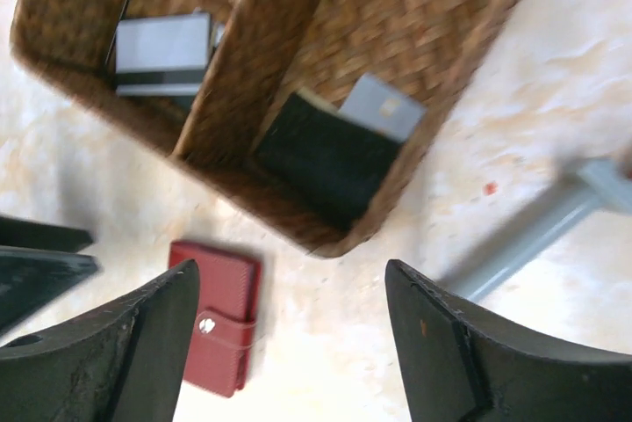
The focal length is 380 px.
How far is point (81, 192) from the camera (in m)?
0.340
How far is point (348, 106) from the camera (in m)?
0.249
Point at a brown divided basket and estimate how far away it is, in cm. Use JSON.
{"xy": [298, 43], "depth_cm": 25.3}
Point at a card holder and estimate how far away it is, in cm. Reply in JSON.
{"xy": [218, 360], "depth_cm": 28.2}
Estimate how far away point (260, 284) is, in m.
0.287
